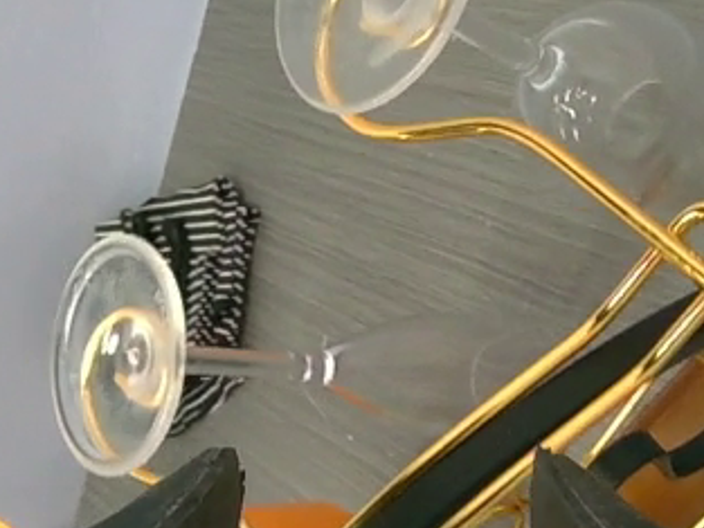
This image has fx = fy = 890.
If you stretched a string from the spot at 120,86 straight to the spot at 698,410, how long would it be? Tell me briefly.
Around 568 millimetres.
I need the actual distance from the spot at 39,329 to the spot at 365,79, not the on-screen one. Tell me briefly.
The distance is about 650 millimetres.
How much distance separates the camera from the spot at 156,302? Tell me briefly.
Close to 249 millimetres.
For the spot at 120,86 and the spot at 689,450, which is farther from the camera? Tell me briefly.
The spot at 120,86, I'd say.
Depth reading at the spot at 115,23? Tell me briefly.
Close to 762 millimetres.
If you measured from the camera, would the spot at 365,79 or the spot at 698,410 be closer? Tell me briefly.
Going with the spot at 365,79.
